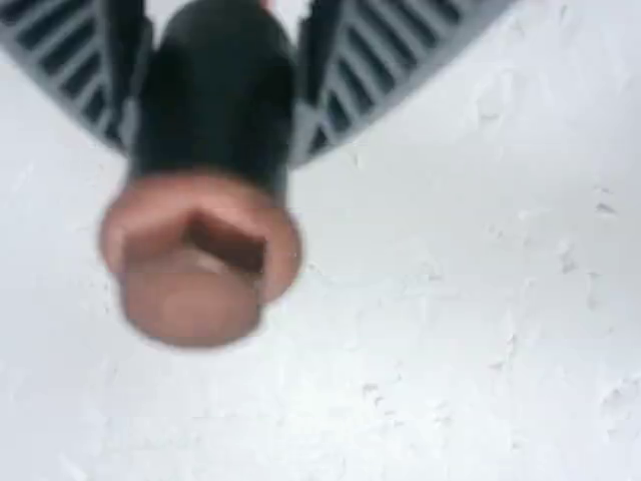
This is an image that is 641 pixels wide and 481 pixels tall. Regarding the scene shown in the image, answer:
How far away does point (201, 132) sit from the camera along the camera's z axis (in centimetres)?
9.8

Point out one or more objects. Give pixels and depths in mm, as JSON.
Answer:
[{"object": "black sleeve", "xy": [215, 99], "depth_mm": 104}]
